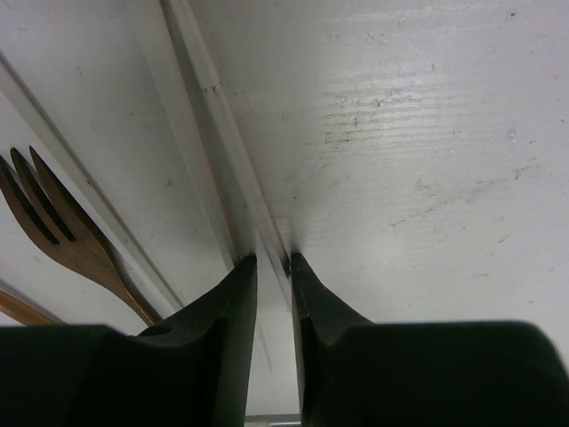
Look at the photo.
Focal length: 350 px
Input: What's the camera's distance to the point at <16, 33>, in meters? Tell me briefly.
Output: Roughly 0.088 m.
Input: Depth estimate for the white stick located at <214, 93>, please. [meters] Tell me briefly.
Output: 0.100 m.
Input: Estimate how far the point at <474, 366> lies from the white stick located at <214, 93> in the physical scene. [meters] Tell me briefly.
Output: That's roughly 0.092 m.
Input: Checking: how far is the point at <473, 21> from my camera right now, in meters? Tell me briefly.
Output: Looks like 0.089 m.
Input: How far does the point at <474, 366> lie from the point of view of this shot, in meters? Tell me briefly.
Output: I'd say 0.031 m.
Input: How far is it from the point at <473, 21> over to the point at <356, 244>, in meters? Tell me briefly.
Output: It comes to 0.085 m.
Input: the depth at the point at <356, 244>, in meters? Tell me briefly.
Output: 0.145 m from the camera.
